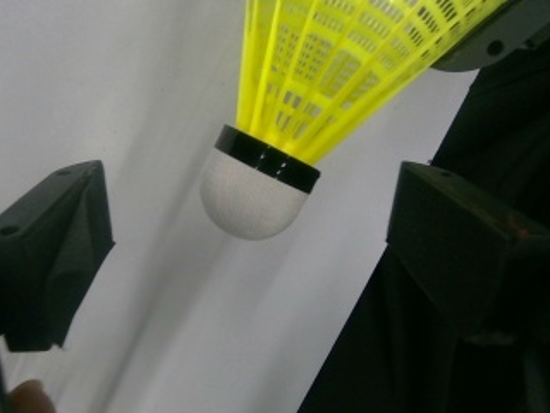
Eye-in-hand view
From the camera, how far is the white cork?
Estimated at 86 millimeters.
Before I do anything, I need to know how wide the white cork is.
Just about 24 millimeters.
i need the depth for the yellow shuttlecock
It's about 77 millimeters away.
